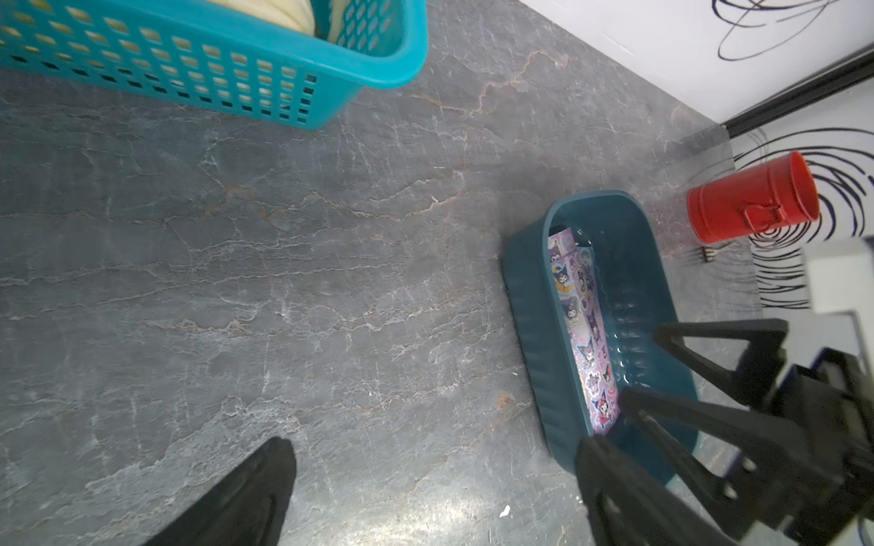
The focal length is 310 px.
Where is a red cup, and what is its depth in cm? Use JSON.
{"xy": [766, 198], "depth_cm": 41.5}
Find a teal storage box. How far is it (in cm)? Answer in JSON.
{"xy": [605, 217], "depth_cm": 32.5}
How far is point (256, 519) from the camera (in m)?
0.080
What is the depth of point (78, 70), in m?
0.160
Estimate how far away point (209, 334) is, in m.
0.181
